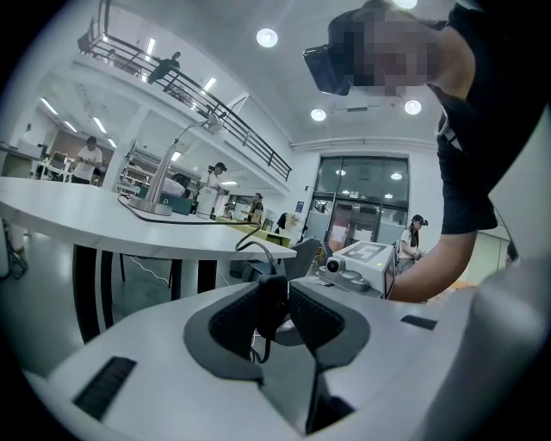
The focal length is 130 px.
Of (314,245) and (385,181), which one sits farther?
(385,181)

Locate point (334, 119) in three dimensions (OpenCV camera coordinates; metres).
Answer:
(2.122, -3.640, 3.783)

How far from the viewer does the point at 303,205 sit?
16.197 ft

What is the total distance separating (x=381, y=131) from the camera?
3.340 meters

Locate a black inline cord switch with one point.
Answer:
(272, 301)

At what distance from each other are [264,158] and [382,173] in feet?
14.147

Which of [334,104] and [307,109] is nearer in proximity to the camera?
[334,104]

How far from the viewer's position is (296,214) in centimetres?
502.6

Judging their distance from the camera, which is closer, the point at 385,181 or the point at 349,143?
the point at 385,181

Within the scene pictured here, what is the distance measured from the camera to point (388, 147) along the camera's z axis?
3387 mm

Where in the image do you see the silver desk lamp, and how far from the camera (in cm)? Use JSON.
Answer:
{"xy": [157, 188], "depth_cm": 32.1}

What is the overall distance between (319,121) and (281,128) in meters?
1.542

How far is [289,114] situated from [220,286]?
5.961 meters

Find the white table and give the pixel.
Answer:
[103,225]

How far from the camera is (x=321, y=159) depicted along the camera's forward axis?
5183 millimetres

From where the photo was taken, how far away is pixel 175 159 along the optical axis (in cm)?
364.7

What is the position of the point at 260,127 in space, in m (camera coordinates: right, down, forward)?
(-0.545, -3.268, 4.002)

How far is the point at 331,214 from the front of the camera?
14.702 ft

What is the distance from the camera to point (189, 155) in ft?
11.657

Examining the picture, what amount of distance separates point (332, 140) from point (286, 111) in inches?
84.84
